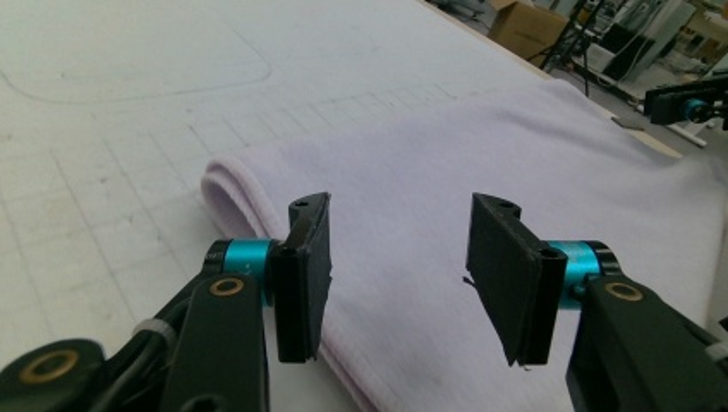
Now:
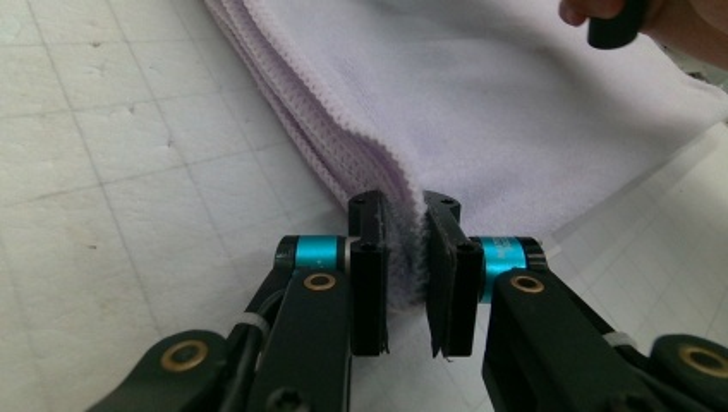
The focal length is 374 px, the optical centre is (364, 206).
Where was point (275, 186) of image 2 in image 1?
hidden
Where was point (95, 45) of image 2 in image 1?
[102, 181]
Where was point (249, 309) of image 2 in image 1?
on the gripper
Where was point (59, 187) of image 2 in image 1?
[83, 280]
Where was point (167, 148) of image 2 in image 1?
[157, 242]
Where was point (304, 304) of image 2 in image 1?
on the gripper
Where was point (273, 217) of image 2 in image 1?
hidden
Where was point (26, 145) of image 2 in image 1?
[60, 256]
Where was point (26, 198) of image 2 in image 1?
[62, 291]
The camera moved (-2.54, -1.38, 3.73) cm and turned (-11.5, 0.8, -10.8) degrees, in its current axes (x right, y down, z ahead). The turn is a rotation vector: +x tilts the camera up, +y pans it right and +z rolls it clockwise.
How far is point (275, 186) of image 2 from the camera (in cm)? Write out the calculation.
In image 1: hidden, so can't triangulate
Depth ≈ 11.2 cm
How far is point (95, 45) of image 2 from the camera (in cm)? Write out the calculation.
In image 1: (102, 181)
Lens distortion: small
Corrected for the turn = (102, 181) rotated by (11.5, -0.8, 10.8) degrees = (98, 50)
Shift in y = 50 - 45 = 5 px, too small to triangulate
Depth ≈ 10.9 cm
